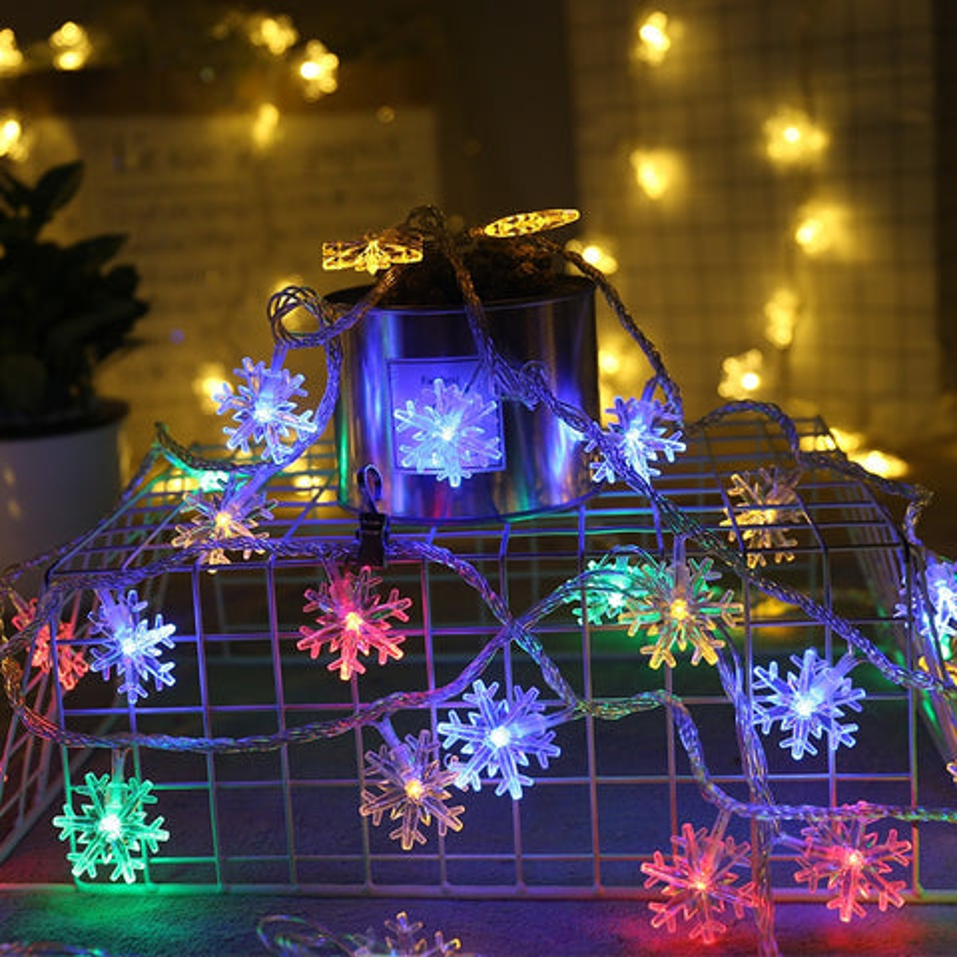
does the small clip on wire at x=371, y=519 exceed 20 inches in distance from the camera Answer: yes
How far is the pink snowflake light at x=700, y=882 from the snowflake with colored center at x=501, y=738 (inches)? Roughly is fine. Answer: 3 inches
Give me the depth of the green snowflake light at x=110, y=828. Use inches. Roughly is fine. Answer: 34 inches
